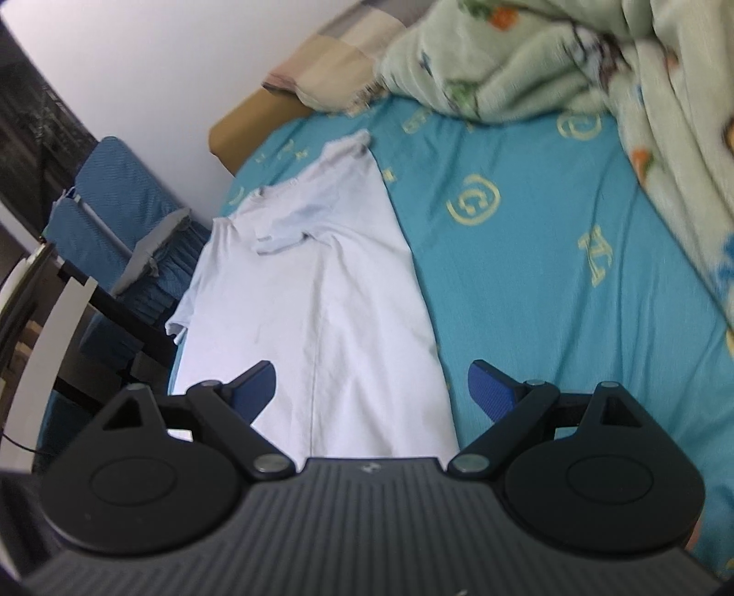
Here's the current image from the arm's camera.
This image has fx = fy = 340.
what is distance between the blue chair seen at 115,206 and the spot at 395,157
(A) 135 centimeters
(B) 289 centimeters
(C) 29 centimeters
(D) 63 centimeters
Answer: (A)
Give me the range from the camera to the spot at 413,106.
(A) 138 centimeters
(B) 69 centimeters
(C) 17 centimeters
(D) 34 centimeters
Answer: (B)
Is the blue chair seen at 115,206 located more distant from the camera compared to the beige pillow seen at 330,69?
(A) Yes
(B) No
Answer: (A)
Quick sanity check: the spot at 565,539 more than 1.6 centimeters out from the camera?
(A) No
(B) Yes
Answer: (B)
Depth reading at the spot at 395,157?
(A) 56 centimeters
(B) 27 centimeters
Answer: (A)
